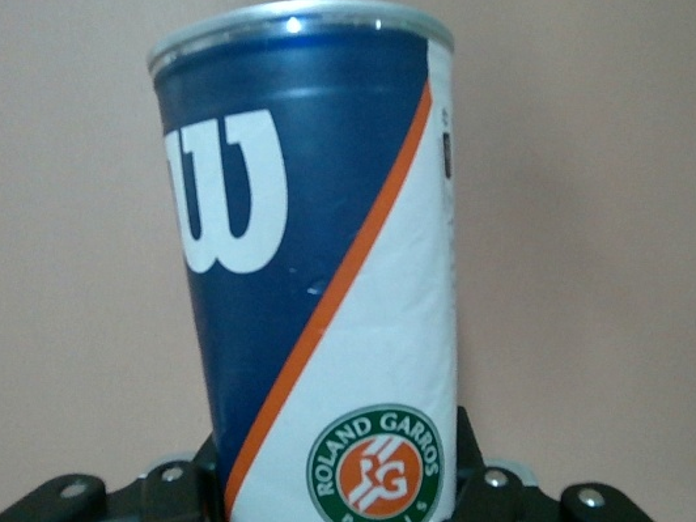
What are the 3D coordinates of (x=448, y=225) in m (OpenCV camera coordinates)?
(0.022, -0.008, 0.110)

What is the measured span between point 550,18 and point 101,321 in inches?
14.44

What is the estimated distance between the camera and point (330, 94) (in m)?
0.094

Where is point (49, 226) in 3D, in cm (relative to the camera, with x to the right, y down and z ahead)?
(-18.6, -2.1, 32.7)

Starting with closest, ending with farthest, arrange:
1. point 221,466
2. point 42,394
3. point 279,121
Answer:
point 279,121, point 221,466, point 42,394

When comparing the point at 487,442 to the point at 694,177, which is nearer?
the point at 487,442

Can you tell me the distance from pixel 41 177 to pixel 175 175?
0.889 ft

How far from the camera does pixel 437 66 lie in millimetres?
104

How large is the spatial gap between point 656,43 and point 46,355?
463 mm

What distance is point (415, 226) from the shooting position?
0.103 metres

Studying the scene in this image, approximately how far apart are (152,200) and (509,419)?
0.266 metres

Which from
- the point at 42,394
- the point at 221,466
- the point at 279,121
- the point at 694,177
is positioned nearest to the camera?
the point at 279,121

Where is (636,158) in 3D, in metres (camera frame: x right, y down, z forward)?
(0.203, -0.072, 0.341)

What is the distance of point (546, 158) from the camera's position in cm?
34.0

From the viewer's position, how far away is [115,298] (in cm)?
32.2

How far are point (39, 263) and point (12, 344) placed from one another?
51 mm

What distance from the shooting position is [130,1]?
1.143 ft

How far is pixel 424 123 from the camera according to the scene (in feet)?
0.336

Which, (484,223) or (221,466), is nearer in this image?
(221,466)

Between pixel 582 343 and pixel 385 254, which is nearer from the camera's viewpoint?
pixel 385 254

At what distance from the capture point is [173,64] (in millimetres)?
102

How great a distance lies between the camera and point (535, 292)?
0.327m

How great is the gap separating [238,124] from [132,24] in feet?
1.012
